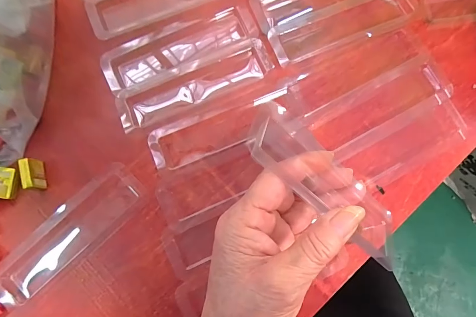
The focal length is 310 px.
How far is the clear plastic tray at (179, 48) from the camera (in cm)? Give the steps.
Endpoints: (103, 73), (251, 14)
Physical size ≈ 14.6 cm
Size in the image = √((251 − 103)² + (73 − 14)²) = 159 px
Distance = focal length × physical size ÷ size in the image = 310 × 14.6 ÷ 159 = 28.5 cm
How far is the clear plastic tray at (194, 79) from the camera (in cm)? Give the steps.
Endpoints: (120, 117), (268, 52)
Physical size ≈ 14.4 cm
Size in the image = √((268 − 120)² + (117 − 52)²) = 162 px
Distance = focal length × physical size ÷ size in the image = 310 × 14.4 ÷ 162 = 27.6 cm
